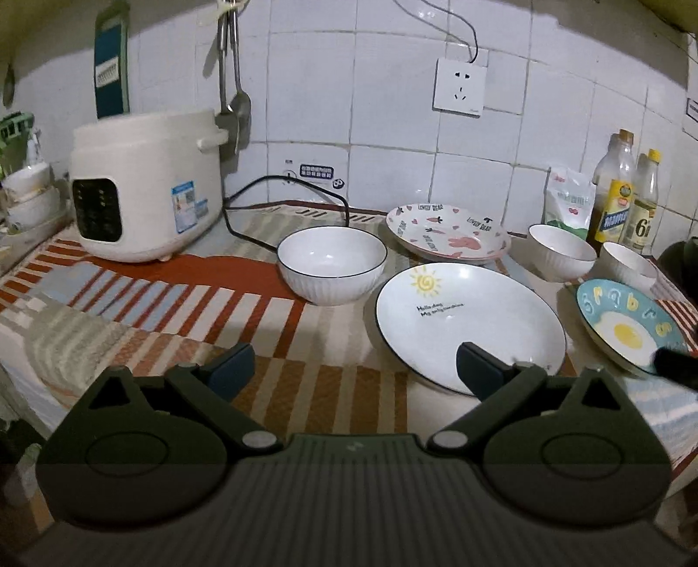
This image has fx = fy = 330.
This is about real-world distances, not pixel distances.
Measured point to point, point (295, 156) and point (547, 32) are 53.3 cm apart.
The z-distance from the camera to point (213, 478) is 4.6 cm.
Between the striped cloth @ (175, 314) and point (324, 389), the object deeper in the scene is the striped cloth @ (175, 314).
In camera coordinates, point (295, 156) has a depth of 56.4 cm.
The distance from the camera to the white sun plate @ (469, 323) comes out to 33.6 cm.
